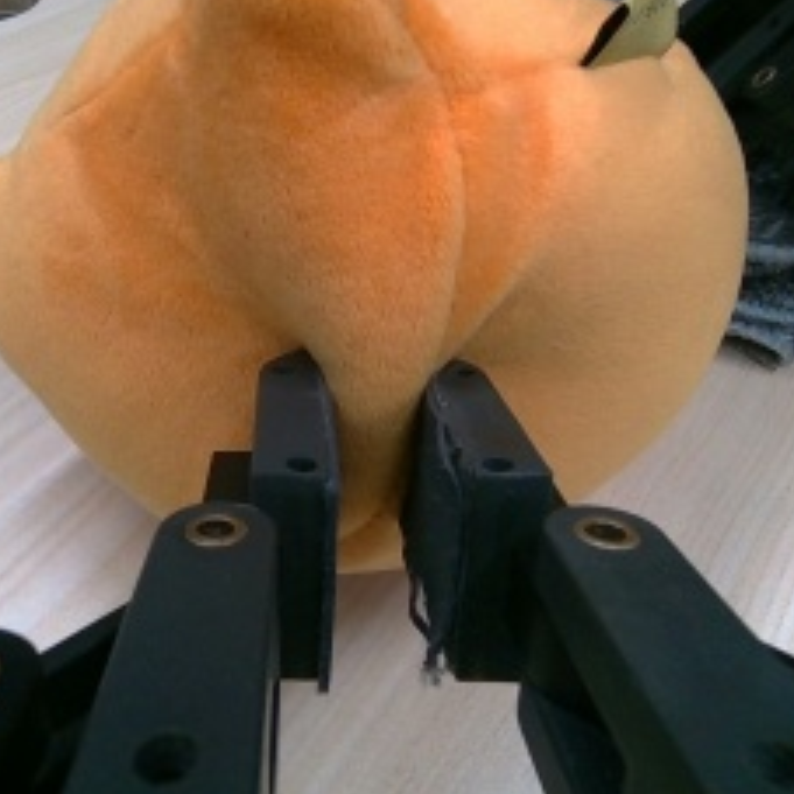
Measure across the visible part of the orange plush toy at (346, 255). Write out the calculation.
Real span ≈ 10.0 cm
Opposite edges: (120, 478), (607, 0)
Span in the image = √((607 - 120)² + (478 - 0)²) = 682 px
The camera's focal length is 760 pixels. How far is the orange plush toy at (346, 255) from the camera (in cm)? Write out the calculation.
Distance from the camera = focal length · real span / span in the image = 760 · 10.0 / 682 = 11.1 cm
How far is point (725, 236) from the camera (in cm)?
10.7
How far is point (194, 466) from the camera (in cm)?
11.4
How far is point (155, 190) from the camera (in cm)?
10.9
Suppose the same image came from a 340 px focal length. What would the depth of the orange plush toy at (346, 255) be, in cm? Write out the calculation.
Distance from the camera = focal length · real span / span in the image = 340 · 10.0 / 682 = 5.0 cm
